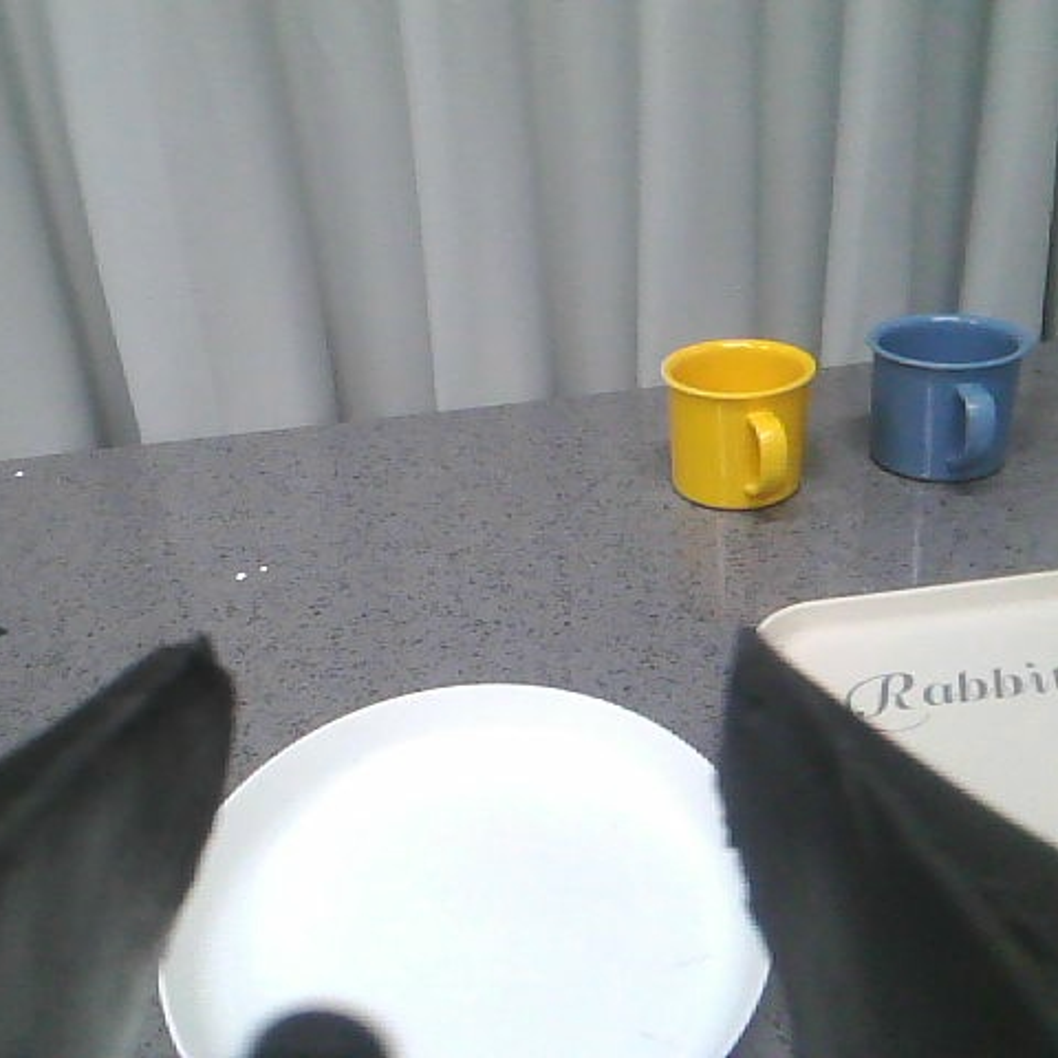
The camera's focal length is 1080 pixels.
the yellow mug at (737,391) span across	3 inches
